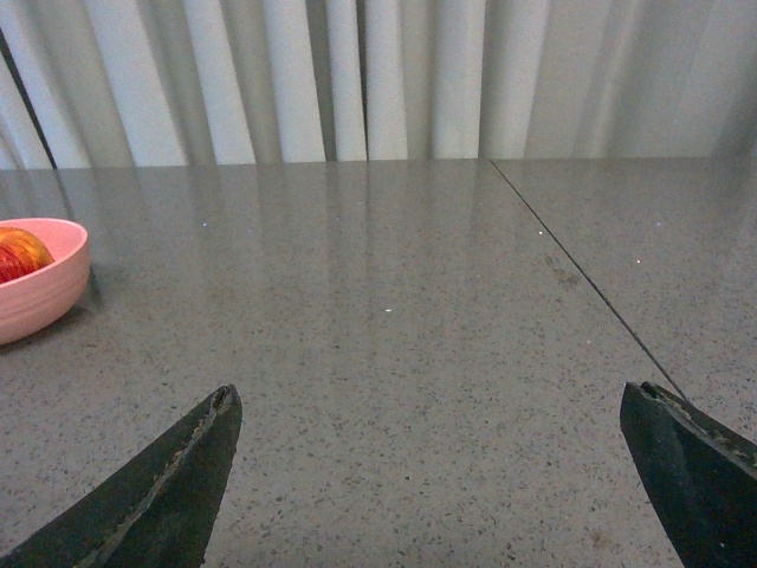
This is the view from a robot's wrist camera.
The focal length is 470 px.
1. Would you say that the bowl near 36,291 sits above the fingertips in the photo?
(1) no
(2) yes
2
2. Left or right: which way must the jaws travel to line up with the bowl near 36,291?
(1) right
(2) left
2
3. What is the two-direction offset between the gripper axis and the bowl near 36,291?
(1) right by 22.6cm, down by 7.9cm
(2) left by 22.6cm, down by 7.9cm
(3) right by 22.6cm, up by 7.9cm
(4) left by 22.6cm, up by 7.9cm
2
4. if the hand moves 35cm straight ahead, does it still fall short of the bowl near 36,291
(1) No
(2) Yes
1
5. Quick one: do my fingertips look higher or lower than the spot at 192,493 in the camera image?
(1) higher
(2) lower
1
